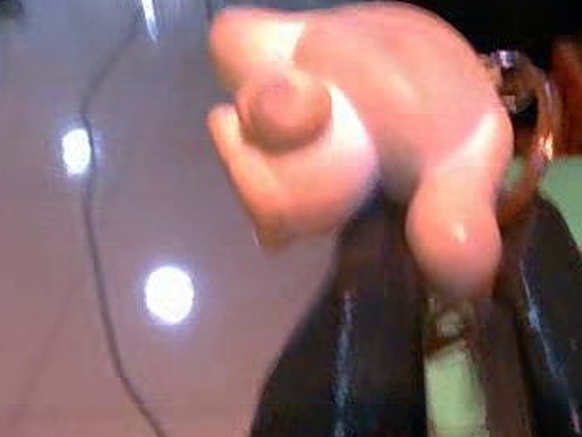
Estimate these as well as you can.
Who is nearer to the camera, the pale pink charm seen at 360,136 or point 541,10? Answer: pale pink charm seen at 360,136
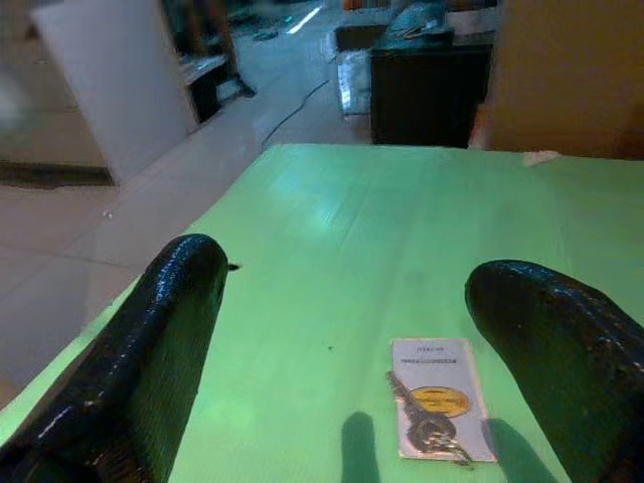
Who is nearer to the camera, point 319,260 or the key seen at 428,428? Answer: key seen at 428,428
